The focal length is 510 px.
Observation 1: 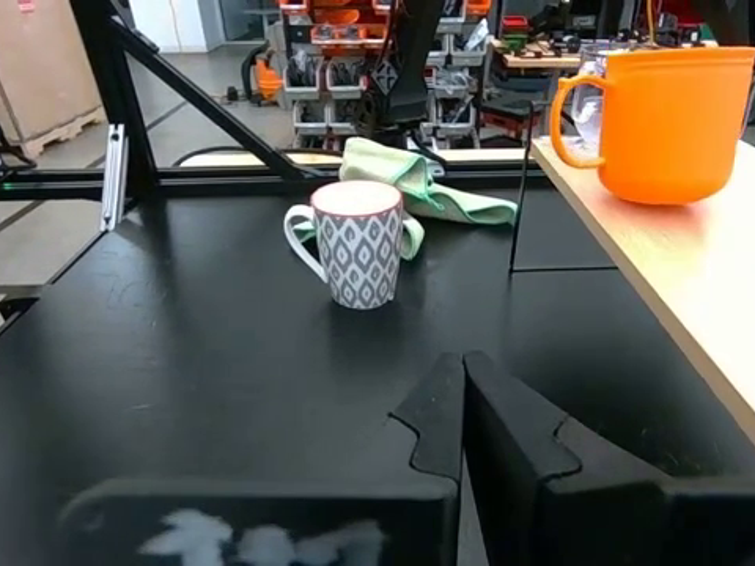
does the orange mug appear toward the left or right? right
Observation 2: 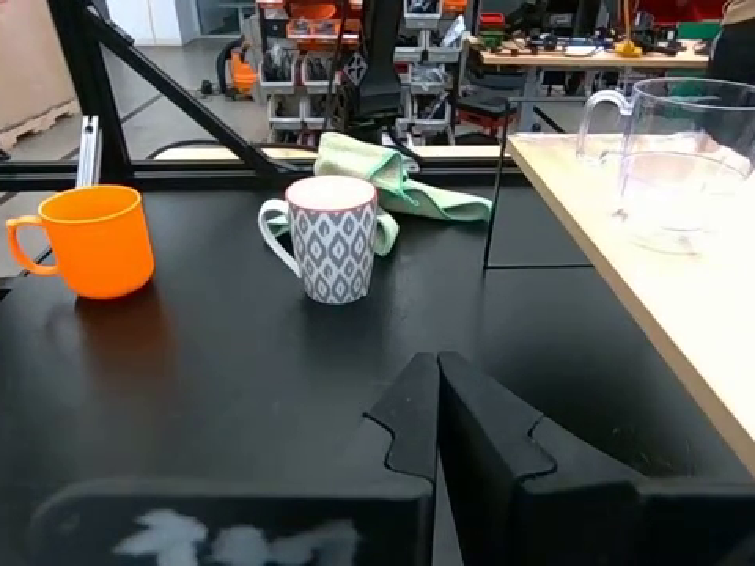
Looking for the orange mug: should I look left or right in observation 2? left
